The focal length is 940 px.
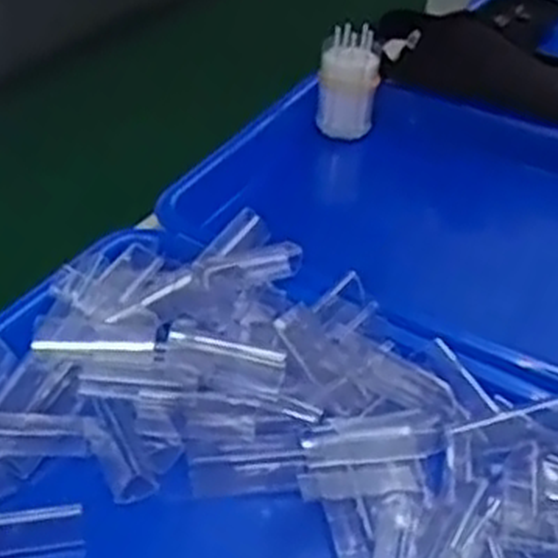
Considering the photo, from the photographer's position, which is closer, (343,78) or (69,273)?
(69,273)

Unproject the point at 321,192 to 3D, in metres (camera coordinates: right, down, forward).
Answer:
(0.031, -0.062, 0.690)

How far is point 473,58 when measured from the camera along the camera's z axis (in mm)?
711

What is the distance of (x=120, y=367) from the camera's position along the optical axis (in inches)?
16.70

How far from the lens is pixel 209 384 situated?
0.43m

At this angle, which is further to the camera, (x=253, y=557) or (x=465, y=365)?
(x=465, y=365)

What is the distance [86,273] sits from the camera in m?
0.47

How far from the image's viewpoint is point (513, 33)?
0.90 meters

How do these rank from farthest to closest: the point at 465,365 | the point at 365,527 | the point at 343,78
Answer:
the point at 343,78
the point at 465,365
the point at 365,527

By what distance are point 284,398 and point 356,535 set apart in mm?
71

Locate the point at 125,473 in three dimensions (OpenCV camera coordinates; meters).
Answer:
(-0.067, 0.085, 0.406)

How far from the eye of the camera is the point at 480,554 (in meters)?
0.37

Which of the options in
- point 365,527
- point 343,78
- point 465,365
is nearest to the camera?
point 365,527

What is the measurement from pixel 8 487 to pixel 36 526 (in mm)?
33

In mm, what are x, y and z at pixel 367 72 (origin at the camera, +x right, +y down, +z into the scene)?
(60, -139, 650)

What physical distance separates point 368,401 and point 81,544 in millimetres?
139

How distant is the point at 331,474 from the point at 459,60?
16.24 inches

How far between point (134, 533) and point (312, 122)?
36.8 centimetres

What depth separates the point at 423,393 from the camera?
42.7 centimetres

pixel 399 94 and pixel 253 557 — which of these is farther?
pixel 399 94

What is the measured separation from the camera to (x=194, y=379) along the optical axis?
425 millimetres

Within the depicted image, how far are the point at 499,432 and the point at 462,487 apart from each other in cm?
3.2

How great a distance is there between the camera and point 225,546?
39.9 centimetres
